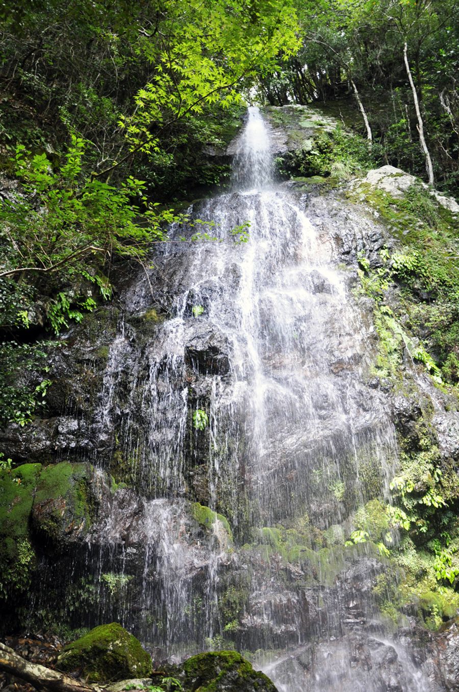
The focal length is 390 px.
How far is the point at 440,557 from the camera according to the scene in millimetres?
5895

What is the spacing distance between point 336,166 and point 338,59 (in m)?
6.42

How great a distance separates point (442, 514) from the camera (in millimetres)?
6105

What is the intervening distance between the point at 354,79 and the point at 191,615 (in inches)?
804

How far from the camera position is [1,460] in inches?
235

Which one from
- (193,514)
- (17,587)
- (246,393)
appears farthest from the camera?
(246,393)

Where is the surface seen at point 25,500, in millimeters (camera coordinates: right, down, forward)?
(-2915, 2205, 5527)

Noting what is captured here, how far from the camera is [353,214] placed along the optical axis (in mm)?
10297

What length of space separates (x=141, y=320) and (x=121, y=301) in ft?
3.71

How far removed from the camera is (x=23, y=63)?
964 cm

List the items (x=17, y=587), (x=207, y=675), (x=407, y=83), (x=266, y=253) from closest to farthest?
1. (x=207, y=675)
2. (x=17, y=587)
3. (x=266, y=253)
4. (x=407, y=83)

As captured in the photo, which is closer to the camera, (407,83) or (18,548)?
(18,548)

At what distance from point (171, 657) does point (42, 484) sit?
2.93m

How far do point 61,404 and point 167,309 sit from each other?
3.02m

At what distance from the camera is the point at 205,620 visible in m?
5.41

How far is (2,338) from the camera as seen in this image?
730 cm

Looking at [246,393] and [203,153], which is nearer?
[246,393]

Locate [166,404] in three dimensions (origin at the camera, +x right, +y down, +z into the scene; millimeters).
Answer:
(-1150, 1061, 7070)

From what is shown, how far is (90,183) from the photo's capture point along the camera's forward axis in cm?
537

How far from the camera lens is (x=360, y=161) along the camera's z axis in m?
13.5

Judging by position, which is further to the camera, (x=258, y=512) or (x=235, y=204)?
(x=235, y=204)

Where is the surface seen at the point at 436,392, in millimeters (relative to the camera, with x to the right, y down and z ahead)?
(3780, 846, 7062)

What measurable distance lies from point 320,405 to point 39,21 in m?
10.5
